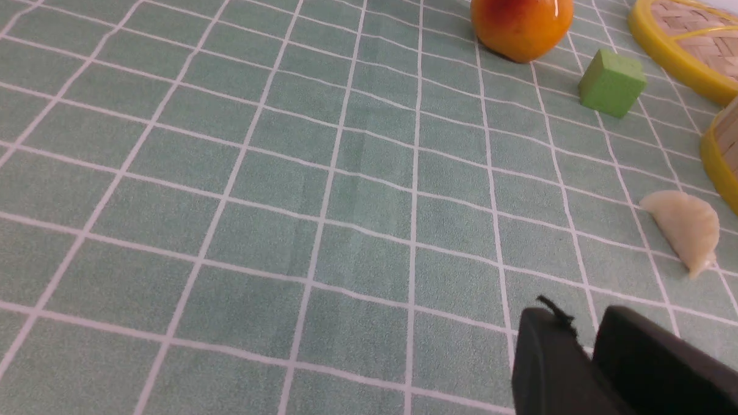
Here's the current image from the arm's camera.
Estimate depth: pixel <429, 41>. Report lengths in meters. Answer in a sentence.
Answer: The camera sees pixel <429, 41> at a depth of 0.436 meters.
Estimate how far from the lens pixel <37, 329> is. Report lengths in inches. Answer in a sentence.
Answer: Pixel <37, 329> appears at a camera distance of 8.1 inches.
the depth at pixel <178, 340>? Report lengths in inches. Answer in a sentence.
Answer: Relative to the camera, pixel <178, 340> sits at a depth of 8.4 inches.
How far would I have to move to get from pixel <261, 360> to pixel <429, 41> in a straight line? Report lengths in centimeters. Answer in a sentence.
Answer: The real-world distance between pixel <261, 360> and pixel <429, 41> is approximately 30.4 centimeters.
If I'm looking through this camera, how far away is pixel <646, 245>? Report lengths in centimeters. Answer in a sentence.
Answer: Relative to the camera, pixel <646, 245> sits at a depth of 32.6 centimeters.
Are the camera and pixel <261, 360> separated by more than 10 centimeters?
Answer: Yep.
